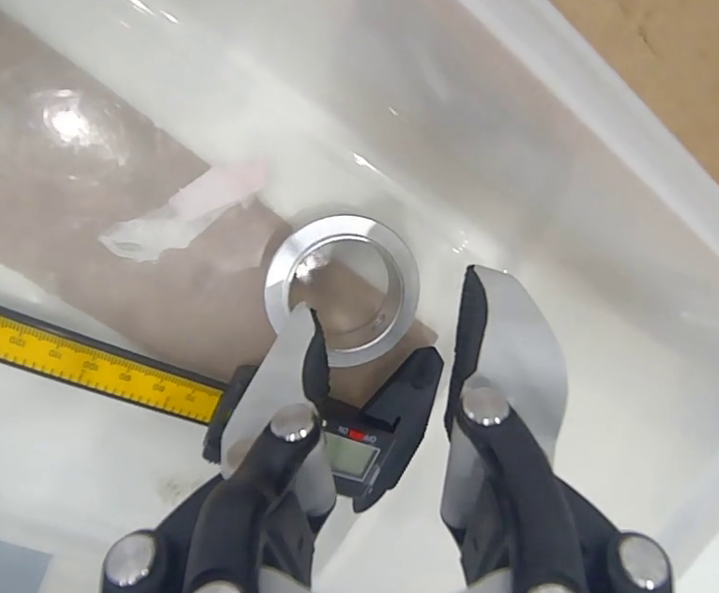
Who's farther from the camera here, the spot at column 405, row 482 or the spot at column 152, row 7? The spot at column 405, row 482 is further.
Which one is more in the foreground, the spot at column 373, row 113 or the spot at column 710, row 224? The spot at column 710, row 224 is nearer the lens.
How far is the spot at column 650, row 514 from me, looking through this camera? Roughly 9.1 inches from the viewpoint.
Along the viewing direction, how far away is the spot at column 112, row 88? 5.0 inches from the camera.
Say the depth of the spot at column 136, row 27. Approximately 4.9 inches.
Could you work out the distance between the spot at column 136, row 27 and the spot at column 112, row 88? My estimate is 0.7 inches.
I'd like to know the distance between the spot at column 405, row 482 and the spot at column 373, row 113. Roughly 5.5 inches in a straight line.
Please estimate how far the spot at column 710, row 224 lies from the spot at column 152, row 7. Roughly 5.5 inches.
